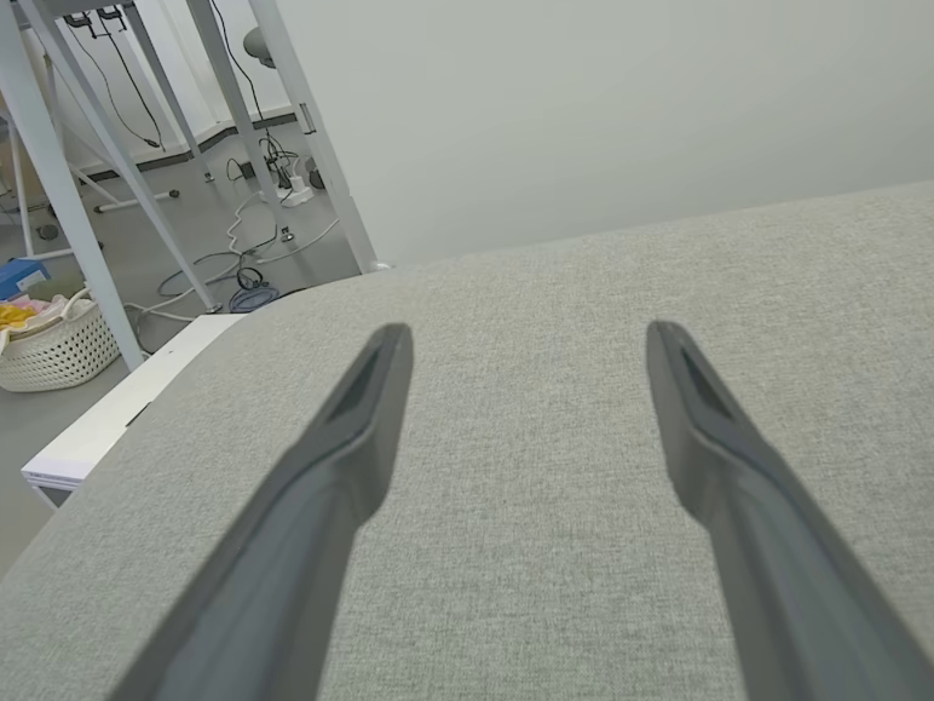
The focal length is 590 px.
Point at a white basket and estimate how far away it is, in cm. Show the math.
Location: (50, 360)
Edge pixels: (35, 332), (68, 386)
Apparent size = √((68 − 35)² + (386 − 332)²) = 63 px
Real size ≈ 12.9 cm
Distance from the camera = focal length × real size ÷ apparent size = 590 × 12.9 ÷ 63 = 120.8 cm
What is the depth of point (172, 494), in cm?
31.5
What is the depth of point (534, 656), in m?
0.194
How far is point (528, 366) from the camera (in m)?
0.316
